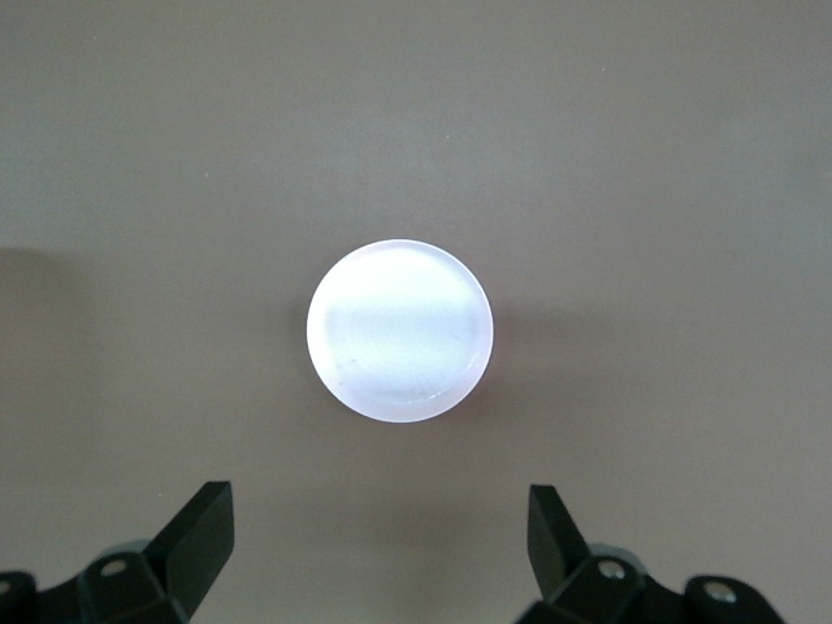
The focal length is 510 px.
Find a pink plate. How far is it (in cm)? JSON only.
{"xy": [401, 329], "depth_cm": 51.8}
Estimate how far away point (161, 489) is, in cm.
55.2
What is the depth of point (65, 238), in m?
0.510
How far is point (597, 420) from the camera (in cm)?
53.3
